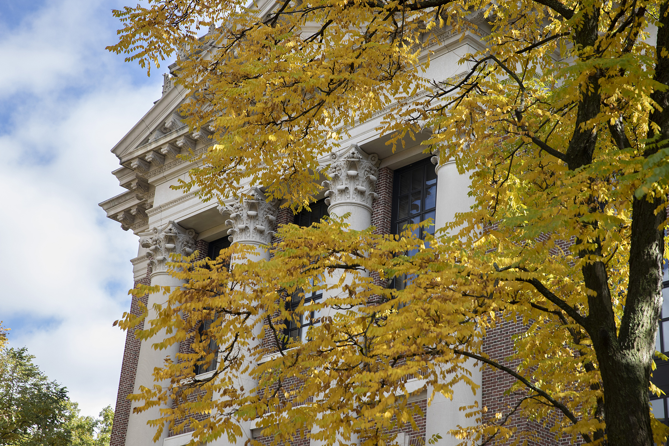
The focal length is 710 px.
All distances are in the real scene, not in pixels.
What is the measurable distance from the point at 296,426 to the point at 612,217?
4562mm

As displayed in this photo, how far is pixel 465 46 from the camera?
20.0m

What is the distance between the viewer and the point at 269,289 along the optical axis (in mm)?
9641

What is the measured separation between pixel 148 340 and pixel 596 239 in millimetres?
19112

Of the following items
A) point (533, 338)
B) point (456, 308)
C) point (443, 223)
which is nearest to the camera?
point (456, 308)

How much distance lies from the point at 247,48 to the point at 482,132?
4593mm

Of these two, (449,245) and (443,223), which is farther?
(443,223)

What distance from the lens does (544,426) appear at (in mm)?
13961

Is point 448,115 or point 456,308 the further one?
point 448,115

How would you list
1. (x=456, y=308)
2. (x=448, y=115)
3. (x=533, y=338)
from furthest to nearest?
(x=448, y=115), (x=533, y=338), (x=456, y=308)

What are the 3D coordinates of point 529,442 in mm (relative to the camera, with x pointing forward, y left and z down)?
(14961, -4085, 4592)

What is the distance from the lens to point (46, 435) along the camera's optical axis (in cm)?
2709

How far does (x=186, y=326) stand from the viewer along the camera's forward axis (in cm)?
963

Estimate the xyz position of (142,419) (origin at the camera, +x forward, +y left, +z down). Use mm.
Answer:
(23703, 6375, 6521)

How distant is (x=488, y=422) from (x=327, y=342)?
459 centimetres

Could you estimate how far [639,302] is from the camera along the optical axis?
8547mm

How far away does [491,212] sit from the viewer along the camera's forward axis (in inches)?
443

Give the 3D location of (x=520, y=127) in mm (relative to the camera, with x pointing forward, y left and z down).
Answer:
(10336, -2683, -1381)

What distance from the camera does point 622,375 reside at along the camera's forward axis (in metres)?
8.23

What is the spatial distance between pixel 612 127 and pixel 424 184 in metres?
11.7

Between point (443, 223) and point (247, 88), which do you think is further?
point (443, 223)

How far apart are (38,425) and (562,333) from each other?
23.2m

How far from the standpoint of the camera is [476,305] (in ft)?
28.5
